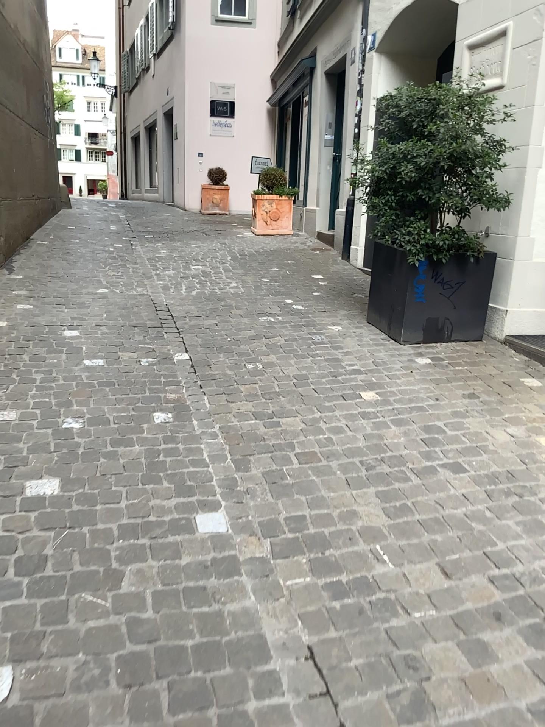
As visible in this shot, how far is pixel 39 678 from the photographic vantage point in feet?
4.83

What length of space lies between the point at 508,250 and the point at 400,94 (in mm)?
1256

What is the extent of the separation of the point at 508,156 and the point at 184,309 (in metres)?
2.52

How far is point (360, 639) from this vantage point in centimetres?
169

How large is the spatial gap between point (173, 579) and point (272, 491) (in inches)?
23.9

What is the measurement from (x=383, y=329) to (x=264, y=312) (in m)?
1.00

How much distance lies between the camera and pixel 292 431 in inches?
111

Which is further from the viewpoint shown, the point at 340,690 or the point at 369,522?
the point at 369,522

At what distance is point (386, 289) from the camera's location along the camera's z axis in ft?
13.4

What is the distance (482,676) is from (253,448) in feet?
4.33

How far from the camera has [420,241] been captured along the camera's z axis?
12.1ft

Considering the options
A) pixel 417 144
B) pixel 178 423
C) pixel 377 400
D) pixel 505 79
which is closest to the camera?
pixel 178 423

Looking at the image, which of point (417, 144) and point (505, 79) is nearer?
point (417, 144)

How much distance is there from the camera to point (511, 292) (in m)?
4.05

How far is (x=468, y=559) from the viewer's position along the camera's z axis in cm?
200

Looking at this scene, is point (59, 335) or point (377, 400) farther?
point (59, 335)

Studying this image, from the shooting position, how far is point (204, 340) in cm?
398

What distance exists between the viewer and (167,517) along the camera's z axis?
7.07ft

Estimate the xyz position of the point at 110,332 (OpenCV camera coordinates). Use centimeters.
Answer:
(-106, -15, 400)

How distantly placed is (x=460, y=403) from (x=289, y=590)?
164 centimetres

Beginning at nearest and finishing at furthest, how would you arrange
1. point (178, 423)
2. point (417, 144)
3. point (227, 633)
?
point (227, 633) → point (178, 423) → point (417, 144)

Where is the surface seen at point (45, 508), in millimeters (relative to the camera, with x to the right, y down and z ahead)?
(-793, 536, 2117)

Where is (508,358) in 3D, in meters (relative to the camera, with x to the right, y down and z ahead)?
(1.49, 0.01, 3.79)
